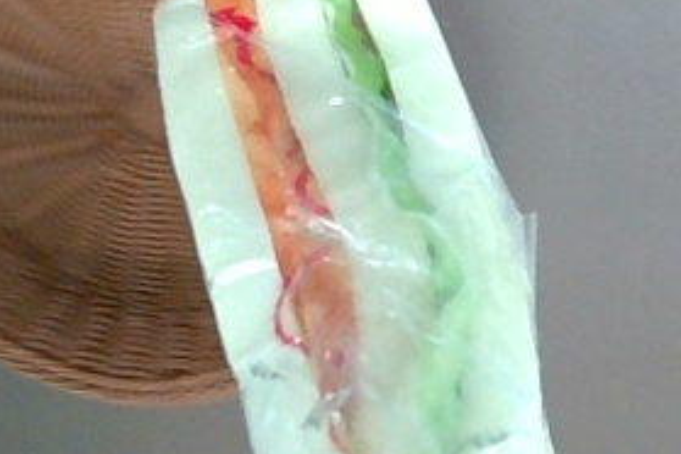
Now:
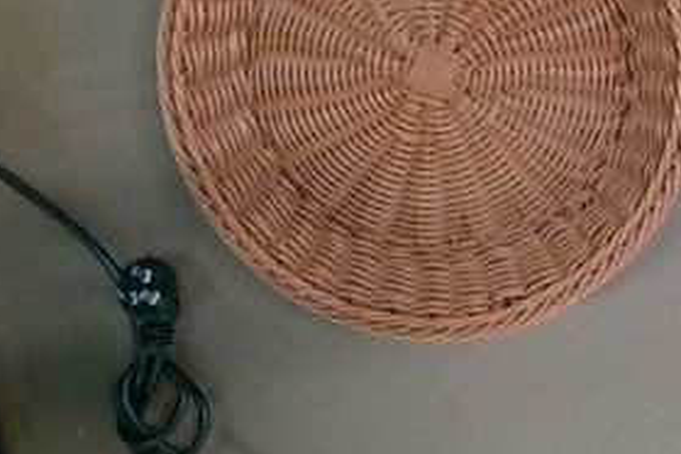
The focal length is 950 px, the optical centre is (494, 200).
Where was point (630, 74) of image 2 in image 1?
hidden
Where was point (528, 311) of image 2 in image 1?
[191, 389]
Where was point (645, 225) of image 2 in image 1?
hidden
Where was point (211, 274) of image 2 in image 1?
out of view
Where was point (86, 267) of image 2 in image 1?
out of view
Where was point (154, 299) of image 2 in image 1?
out of view
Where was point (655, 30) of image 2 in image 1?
hidden
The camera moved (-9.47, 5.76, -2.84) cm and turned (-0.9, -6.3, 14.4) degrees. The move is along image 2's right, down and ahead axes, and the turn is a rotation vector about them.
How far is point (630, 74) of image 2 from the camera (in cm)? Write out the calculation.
In image 1: hidden, so can't triangulate
Depth ≈ 53.8 cm
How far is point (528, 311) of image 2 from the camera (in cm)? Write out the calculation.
In image 1: (191, 389)
Lens distortion: small
Corrected for the turn = (191, 389) rotated by (0.9, 6.3, -14.4) degrees = (355, 424)
Shift in x = 355 - 528 = -173 px
Pixels from centre = 355 - 494 = -139 px
Depth = (focal length · move right - pixels from centre · move ahead) / shift = (950 · (-9.47) - (-139) · (-2.84)) / (-173) = (-8996.5 - 394.76) / (-173) = -9391.26 / (-173) = 54.3 cm
